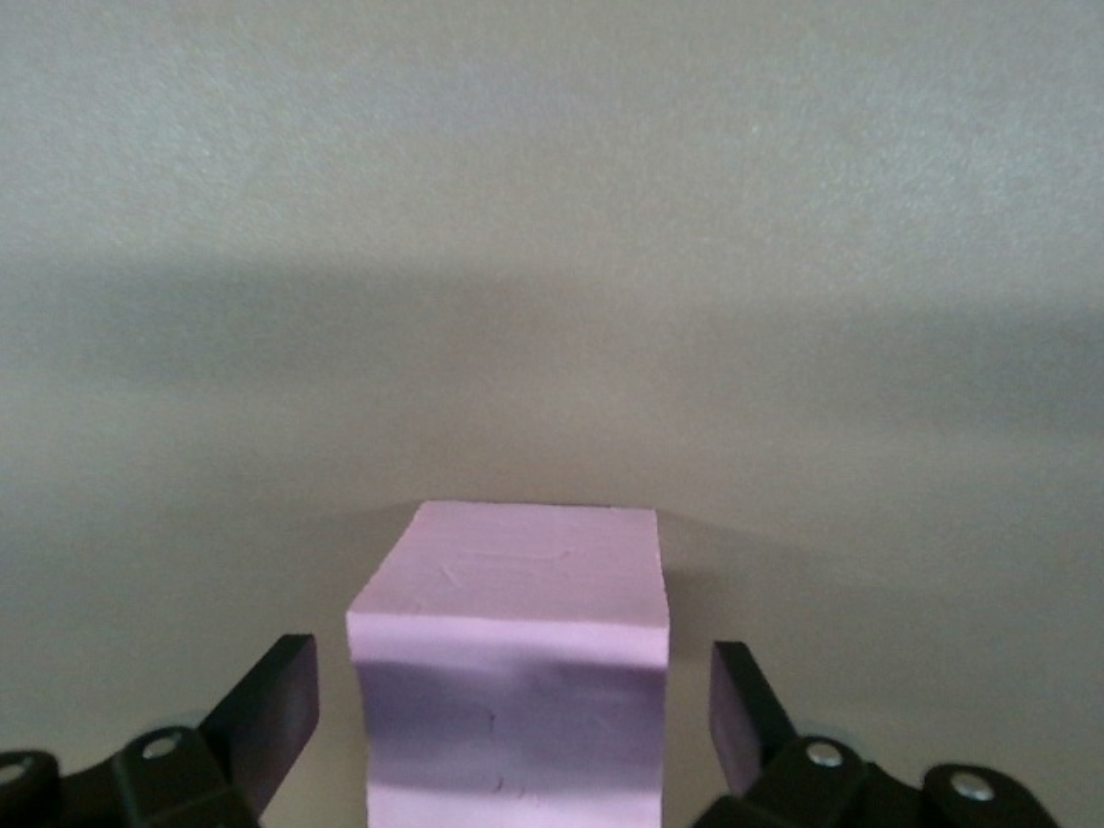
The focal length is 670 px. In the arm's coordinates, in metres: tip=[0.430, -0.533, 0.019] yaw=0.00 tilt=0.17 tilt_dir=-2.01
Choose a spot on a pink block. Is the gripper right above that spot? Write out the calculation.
Pink block: at (513, 673)
Spot straight below the gripper: (515, 674)
Gap right in the image ~ 0.005 m
Gap up in the image ~ 0.022 m
Image right, in the arm's axes = (cos(yaw), sin(yaw)) = (cos(0.00), sin(0.00)) = (1.000, 0.000)
Image up, in the arm's axes = (-sin(yaw), cos(yaw)) = (0.000, 1.000)
Move = gap right * image right + gap up * image up = 0.005 * (1.000, 0.000) + 0.022 * (0.000, 1.000) = (0.005, 0.022) m
Goal = tip + move = (0.430, -0.533) + (0.005, 0.022) = (0.435, -0.511) m
Distance to move = sqrt(0.005**2 + 0.022**2) = 0.023 m
Lined up (within 0.02 m)? 0.023 >= 0.02, so no
